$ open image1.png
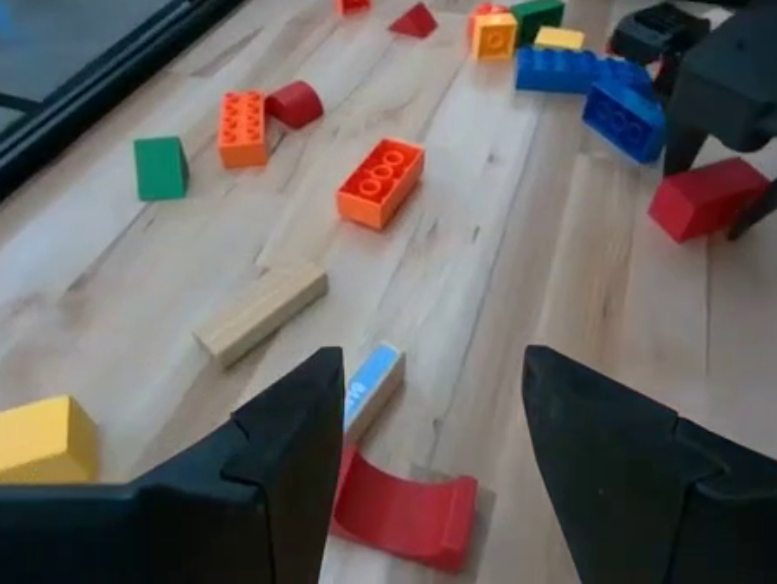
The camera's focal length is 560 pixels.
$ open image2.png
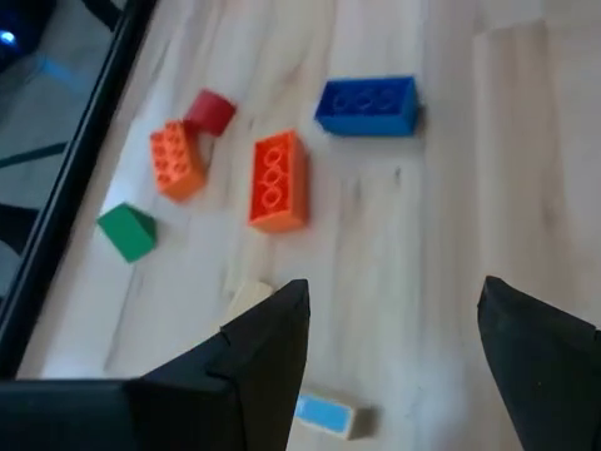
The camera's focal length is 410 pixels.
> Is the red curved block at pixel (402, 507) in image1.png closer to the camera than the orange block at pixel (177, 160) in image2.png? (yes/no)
Yes.
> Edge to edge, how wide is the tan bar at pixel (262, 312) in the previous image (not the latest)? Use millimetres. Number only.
30
